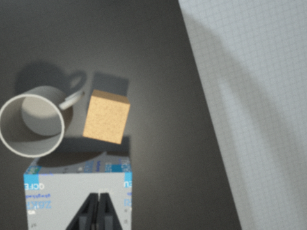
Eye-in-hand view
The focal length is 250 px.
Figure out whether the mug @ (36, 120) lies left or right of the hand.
left
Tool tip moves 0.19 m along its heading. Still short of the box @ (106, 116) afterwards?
yep
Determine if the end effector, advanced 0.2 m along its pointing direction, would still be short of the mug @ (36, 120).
yep
